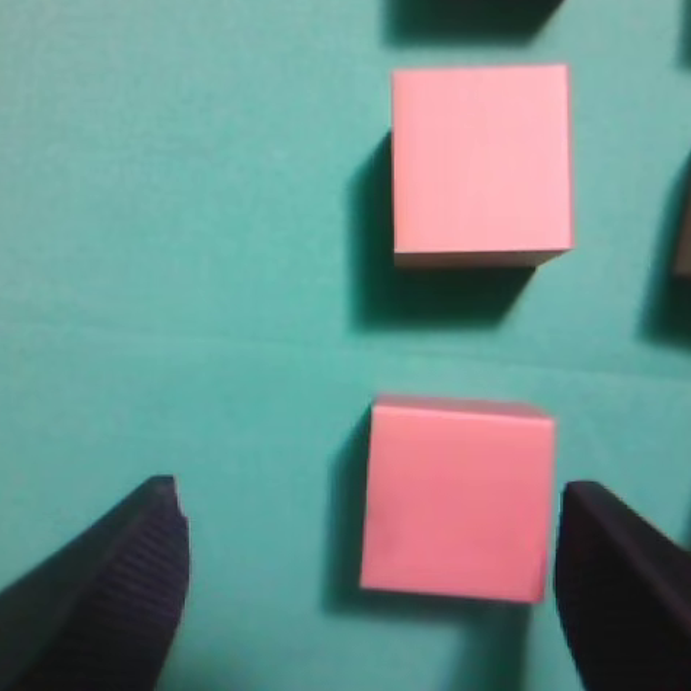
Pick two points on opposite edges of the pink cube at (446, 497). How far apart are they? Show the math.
Real size ≈ 3.0 cm
Endpoints: (368, 491), (551, 505)
Apparent size = √((551 - 368)² + (505 - 491)²) = 184 px
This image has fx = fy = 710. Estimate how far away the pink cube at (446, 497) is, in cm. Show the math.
Distance = focal length · real size / apparent size = 710 · 3.0 / 184 = 11.6 cm
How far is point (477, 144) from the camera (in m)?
0.12
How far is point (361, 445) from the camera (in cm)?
15.0
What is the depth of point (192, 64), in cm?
15.4
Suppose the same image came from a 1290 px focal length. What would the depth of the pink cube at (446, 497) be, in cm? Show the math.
Distance = focal length · real size / apparent size = 1290 · 3.0 / 184 = 21.0 cm
